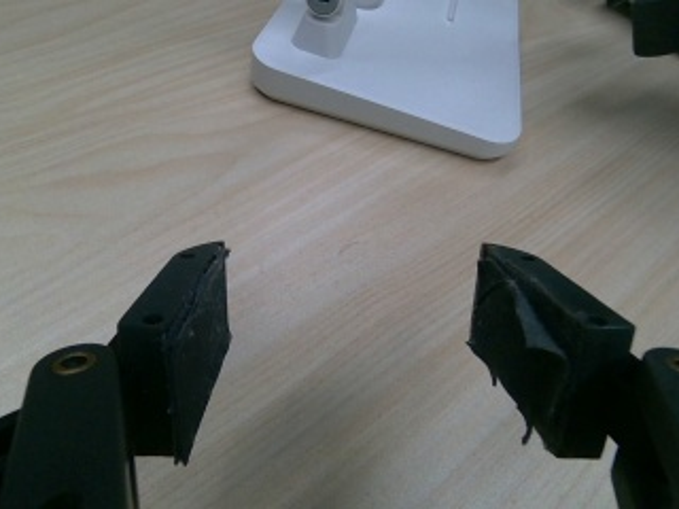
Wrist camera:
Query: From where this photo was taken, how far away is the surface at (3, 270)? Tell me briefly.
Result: The camera depth at the surface at (3, 270) is 0.133 m.
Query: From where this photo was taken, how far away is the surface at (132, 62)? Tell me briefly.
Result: The camera depth at the surface at (132, 62) is 0.204 m.
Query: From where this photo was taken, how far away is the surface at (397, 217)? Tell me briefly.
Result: The camera depth at the surface at (397, 217) is 0.175 m.
